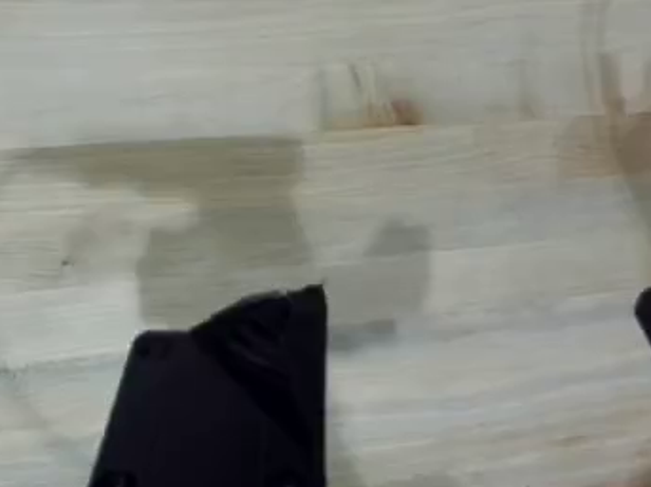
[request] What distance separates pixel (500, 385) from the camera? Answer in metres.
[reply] 0.522 m
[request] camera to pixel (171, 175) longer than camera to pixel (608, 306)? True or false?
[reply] false
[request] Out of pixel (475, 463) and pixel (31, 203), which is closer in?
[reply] pixel (31, 203)
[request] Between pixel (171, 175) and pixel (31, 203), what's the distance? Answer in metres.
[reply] 0.091 m
